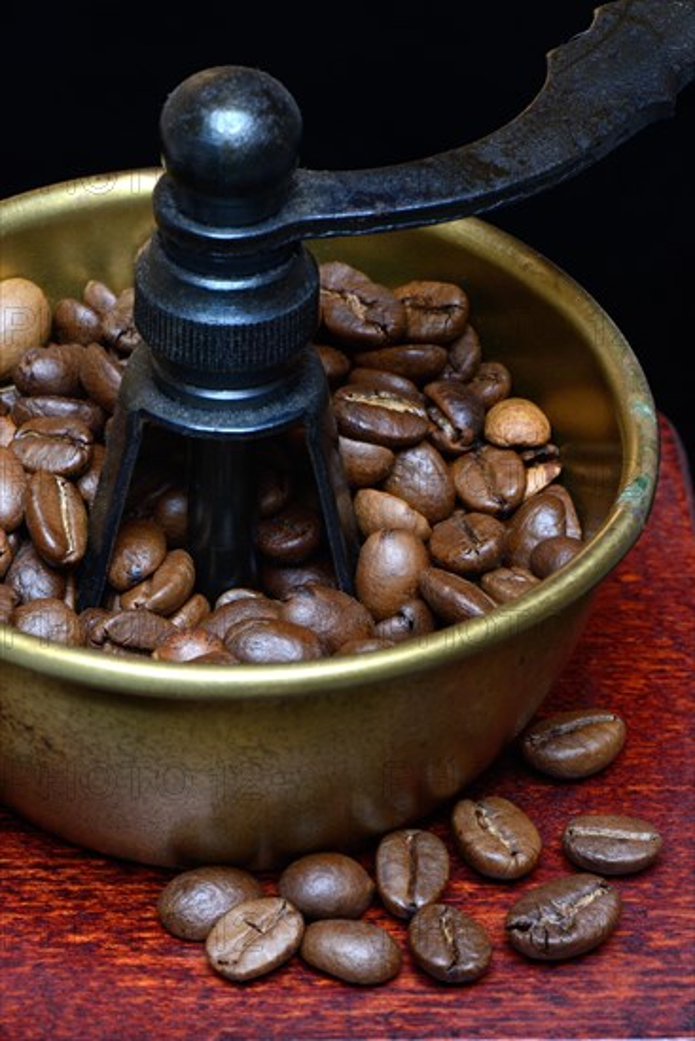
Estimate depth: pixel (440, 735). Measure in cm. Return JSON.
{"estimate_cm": 29.5}
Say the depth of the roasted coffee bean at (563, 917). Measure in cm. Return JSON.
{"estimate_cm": 29.6}
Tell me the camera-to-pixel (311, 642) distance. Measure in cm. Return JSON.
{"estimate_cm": 29.6}
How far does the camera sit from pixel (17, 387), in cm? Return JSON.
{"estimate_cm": 33.0}
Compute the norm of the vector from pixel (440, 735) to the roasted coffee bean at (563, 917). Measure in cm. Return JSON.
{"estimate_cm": 2.1}
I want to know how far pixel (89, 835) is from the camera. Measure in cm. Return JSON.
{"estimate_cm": 30.1}
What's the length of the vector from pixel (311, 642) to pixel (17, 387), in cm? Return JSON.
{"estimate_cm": 5.4}
